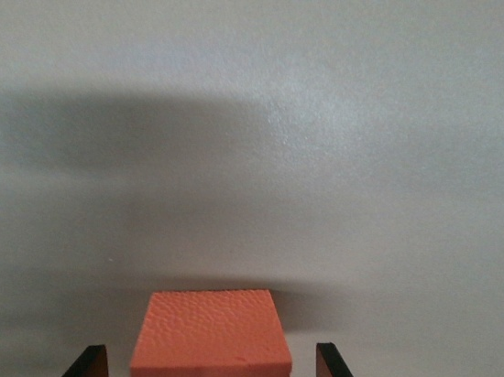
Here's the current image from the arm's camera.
How far are the pincers' tips from the orange block located at (212,353) in centimeters? Number only. 3.1
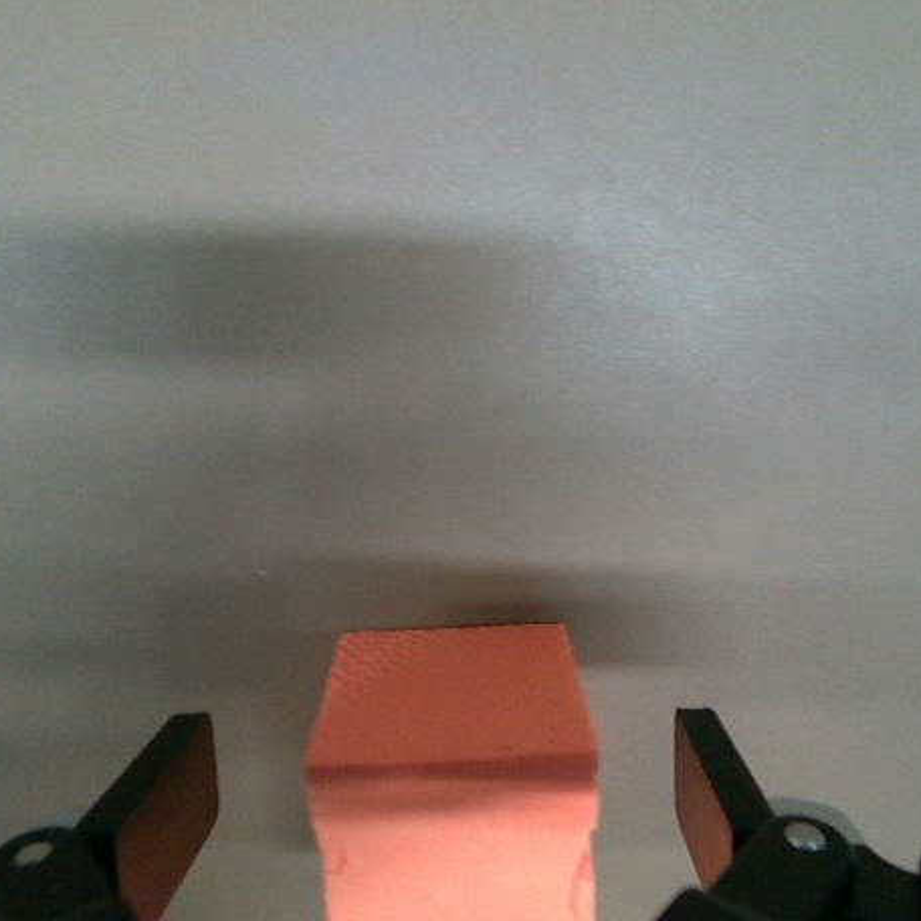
How far are the pincers' tips from the orange block in centimeters? Number only. 1.2
